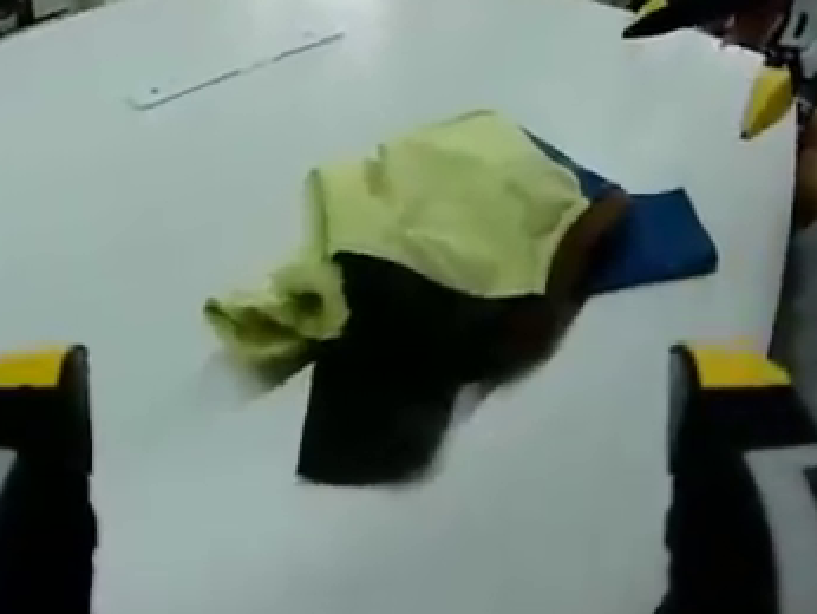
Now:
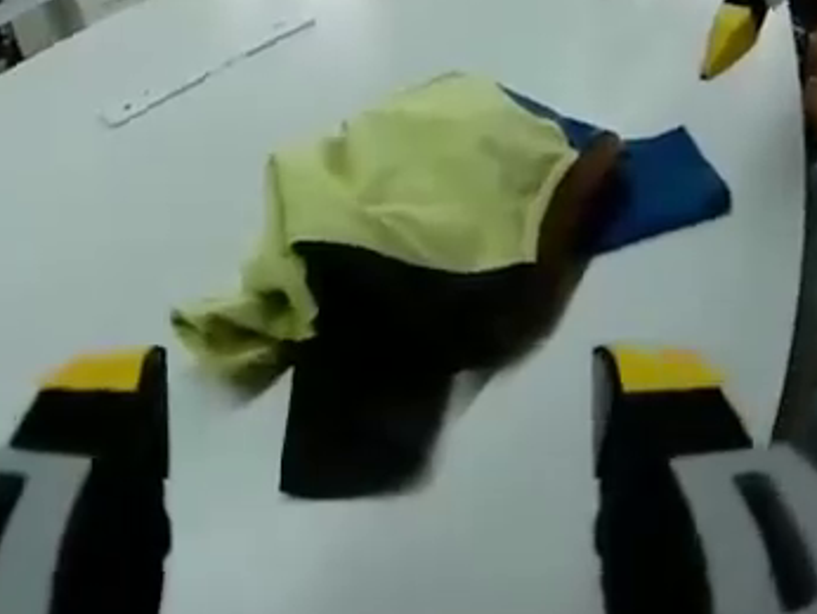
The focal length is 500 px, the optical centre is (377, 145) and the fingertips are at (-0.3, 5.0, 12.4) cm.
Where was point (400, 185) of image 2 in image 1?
[433, 212]
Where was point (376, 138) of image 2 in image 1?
[413, 166]
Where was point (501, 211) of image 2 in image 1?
[520, 246]
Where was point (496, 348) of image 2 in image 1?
[500, 366]
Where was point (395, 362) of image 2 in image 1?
[411, 368]
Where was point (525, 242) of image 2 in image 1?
[537, 276]
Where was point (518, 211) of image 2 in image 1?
[533, 248]
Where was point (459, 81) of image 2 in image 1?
[487, 120]
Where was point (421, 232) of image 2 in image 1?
[449, 256]
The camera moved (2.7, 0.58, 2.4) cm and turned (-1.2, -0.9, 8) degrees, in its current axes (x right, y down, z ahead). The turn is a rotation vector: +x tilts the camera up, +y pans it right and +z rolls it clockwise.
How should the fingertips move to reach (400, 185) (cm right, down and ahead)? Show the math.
Match in image 1: (433, 212)
Lens distortion: small
Without the rotation = (433, 212) rotated by (1.2, 0.9, -8) degrees = (449, 193)
Disparity in x = 449 - 400 = 49 px
Pixels from centre = 449 - 377 = 72 px
Depth = (focal length × move right - pixels from centre × move ahead) / disparity = (500 × 2.7 - 72 × 2.4) / 49 = (1350 - 172.8) / 49 = 1177.2 / 49 = 24.0 cm
Right of the camera = (x - centre x) × depth / focal length = (400 - 377) × 24.0 / 500 = 1.1 cm
Down from the camera = (y - centre y) × depth / focal length = (185 - 145) × 24.0 / 500 = 1.9 cm
From the fingertips = (right, down, depth) - fingertips = (1.1, 1.9, 24.0) - (-0.3, 5.0, 12.4) = (1.4, -3.1, 11.6) cm
Is that point where the fingertips would close? no
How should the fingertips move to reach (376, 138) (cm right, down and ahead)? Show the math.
Match in image 1: (413, 166)
Lens distortion: small
Without the rotation = (413, 166) rotated by (1.2, 0.9, -8) degrees = (423, 150)
Disparity in x = 423 - 376 = 47 px
Pixels from centre = 423 - 377 = 46 px
Depth = (focal length × move right - pixels from centre × move ahead) / disparity = (500 × 2.7 - 46 × 2.4) / 47 = (1350 - 110.4) / 47 = 1239.6 / 47 = 26.4 cm
Right of the camera = (x - centre x) × depth / focal length = (376 - 377) × 26.4 / 500 = -0.1 cm
Down from the camera = (y - centre y) × depth / focal length = (138 - 145) × 26.4 / 500 = -0.4 cm
From the fingertips = (right, down, depth) - fingertips = (-0.1, -0.4, 26.4) - (-0.3, 5.0, 12.4) = (0.2, -5.4, 14.0) cm
Is that point where the fingertips would close? no
